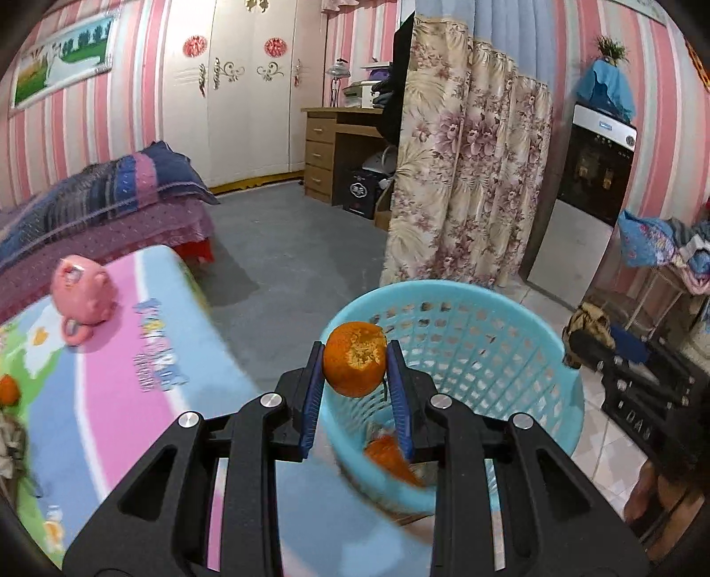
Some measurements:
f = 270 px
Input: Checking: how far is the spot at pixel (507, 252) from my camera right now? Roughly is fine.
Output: 41 inches.
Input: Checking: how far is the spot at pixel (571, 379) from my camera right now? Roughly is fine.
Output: 8 inches.
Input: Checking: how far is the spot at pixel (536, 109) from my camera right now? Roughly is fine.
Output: 27 inches.
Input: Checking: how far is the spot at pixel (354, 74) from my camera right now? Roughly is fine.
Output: 75 inches.
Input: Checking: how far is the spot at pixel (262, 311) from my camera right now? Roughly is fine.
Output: 40 inches.
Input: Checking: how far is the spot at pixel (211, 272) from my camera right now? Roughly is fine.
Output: 47 inches.
